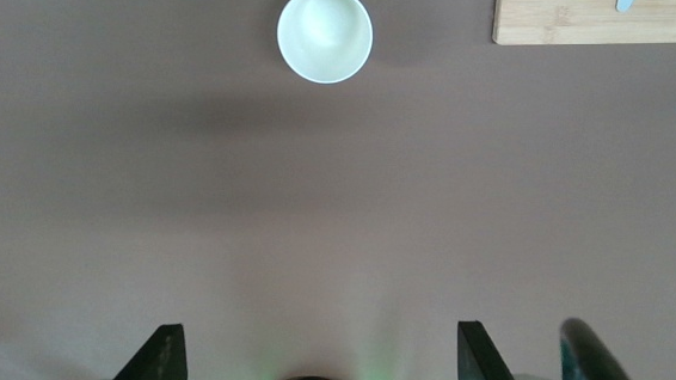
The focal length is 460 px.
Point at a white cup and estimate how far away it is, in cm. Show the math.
Position in the image: (323, 28)
Opposite edges: (277, 34), (372, 34)
Size in pixels = 372 - 277 = 95 px
Physical size: about 7.5 cm
Depth = focal length * physical size / size in pixels = 460 * 7.5 / 95 = 36.3 cm
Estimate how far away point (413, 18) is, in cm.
43.7
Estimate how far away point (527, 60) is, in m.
0.453
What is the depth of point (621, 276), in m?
0.571
